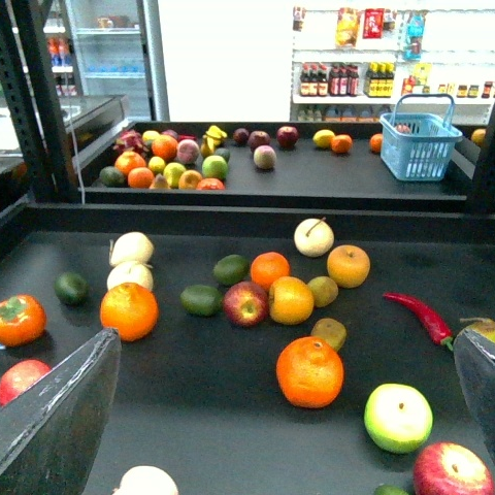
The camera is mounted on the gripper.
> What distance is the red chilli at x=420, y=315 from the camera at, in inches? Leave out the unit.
29.4
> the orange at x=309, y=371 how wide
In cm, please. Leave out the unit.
9.7
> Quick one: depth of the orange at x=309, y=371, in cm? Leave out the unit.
55.5
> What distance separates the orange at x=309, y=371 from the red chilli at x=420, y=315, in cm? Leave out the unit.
30.2
